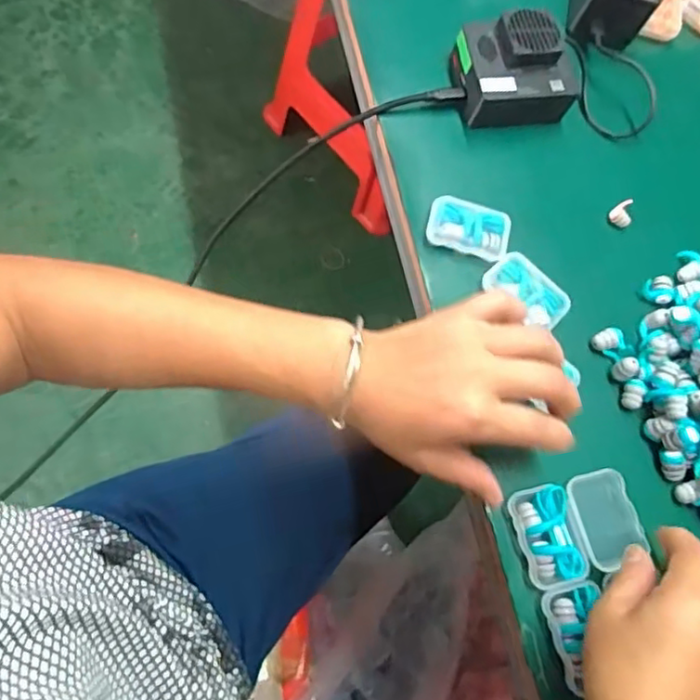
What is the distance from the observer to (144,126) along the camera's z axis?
1.247 meters

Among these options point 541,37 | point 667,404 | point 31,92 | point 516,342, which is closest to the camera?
point 516,342

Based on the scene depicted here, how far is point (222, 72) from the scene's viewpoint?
4.194 ft

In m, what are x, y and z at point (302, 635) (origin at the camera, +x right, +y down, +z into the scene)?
(-0.049, 0.269, 0.576)

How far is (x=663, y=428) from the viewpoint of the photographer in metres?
0.396

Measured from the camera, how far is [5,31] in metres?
1.259

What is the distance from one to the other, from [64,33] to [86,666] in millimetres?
1405

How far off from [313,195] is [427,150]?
0.809m

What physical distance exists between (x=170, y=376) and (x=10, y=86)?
1221mm

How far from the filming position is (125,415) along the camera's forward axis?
42.10 inches

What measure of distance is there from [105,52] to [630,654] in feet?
4.699

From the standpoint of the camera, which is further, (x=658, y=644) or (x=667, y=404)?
(x=667, y=404)

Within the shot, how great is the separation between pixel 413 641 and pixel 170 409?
56.6cm

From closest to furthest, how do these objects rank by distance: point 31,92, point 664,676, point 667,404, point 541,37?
point 664,676 → point 667,404 → point 541,37 → point 31,92

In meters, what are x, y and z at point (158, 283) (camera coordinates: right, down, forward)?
(-0.110, -0.038, 0.336)

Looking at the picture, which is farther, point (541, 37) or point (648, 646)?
point (541, 37)

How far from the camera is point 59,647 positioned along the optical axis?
283 millimetres

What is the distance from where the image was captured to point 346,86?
1.162 meters

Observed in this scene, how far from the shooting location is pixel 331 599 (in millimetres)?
834

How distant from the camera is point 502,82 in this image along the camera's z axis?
437 millimetres

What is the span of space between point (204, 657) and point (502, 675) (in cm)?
71.2

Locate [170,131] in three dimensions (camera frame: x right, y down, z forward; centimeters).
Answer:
(-38.4, -46.2, 124.3)

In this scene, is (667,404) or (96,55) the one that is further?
(96,55)
